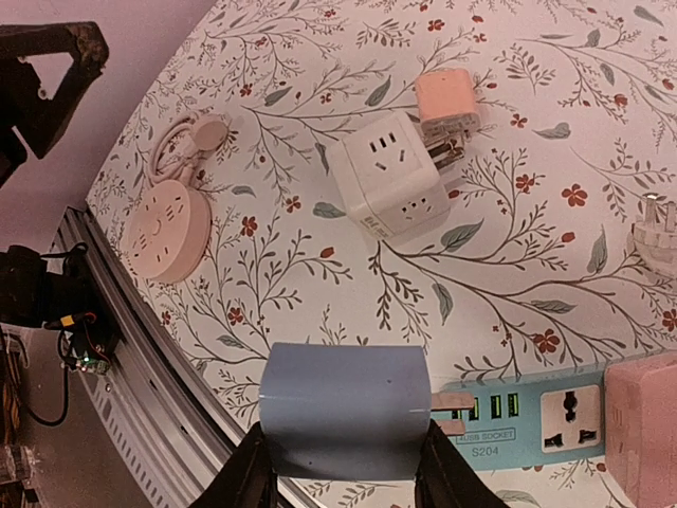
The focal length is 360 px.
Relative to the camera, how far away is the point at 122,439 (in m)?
0.319

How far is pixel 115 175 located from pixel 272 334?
363 mm

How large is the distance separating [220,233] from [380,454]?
0.273 metres

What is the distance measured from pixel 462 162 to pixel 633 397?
18.5 cm

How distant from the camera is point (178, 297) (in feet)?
1.061

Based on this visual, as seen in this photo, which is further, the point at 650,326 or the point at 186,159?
the point at 186,159

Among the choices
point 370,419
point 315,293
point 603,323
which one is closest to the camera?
point 370,419

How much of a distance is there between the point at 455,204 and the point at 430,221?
0.021m

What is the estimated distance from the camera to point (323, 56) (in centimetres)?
32.2

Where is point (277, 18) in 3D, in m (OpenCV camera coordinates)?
(-0.076, -0.285, 0.375)

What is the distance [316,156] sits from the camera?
293 millimetres

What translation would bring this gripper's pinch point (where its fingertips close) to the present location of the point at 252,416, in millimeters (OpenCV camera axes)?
(-70, 77, 166)

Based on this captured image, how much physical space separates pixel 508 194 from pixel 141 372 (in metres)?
0.375

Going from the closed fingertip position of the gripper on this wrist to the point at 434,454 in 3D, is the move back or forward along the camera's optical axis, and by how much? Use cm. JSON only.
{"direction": "back", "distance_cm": 1.9}

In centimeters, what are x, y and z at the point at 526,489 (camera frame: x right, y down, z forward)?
(11.5, 14.7, 16.9)

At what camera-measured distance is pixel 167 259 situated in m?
0.300

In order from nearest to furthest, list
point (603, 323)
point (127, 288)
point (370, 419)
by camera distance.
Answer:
point (370, 419) → point (603, 323) → point (127, 288)

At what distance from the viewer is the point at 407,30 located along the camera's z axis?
289 mm

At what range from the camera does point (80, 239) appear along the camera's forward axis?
1.467 ft

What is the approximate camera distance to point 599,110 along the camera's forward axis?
0.202m

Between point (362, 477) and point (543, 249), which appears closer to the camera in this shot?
point (362, 477)

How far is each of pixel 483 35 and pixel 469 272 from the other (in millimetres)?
205

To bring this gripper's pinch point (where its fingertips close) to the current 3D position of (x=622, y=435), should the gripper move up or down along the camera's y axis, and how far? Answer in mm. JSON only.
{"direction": "down", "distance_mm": 28}

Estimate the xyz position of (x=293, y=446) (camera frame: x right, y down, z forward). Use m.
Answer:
(-0.012, 0.049, 0.082)

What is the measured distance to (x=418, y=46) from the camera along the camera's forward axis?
0.916 feet

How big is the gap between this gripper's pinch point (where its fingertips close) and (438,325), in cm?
14.2

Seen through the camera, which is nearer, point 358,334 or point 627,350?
point 627,350
